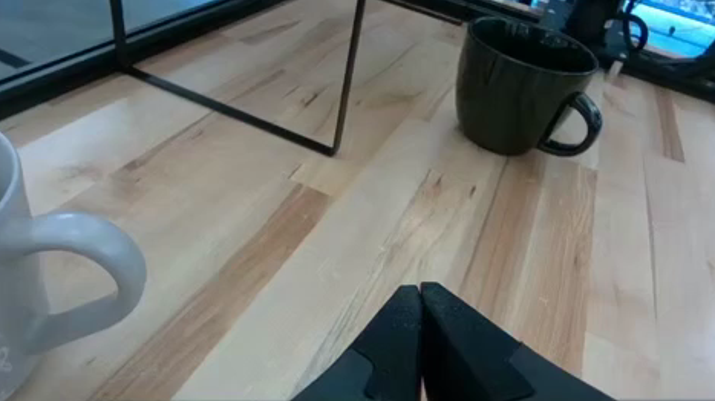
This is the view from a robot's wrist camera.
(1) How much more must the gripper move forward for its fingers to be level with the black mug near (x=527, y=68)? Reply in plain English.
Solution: In the gripper's forward direction, the gap from the tips to the black mug near (x=527, y=68) measures 28.4 centimetres.
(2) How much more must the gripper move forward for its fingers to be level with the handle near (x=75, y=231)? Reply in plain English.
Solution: In the gripper's forward direction, the gap from the tips to the handle near (x=75, y=231) measures 5.5 centimetres.
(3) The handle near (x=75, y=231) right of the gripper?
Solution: no
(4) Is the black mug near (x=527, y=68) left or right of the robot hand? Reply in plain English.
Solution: To reach the black mug near (x=527, y=68), the hand has to go right.
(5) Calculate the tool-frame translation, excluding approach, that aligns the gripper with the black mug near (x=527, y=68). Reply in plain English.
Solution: To center the black mug near (x=527, y=68) on the tool axis, the gripper moves 10.4 centimetres right and 3.6 centimetres up.
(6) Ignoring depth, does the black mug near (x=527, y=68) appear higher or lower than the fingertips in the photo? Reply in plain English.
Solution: The black mug near (x=527, y=68) is higher in the photo.
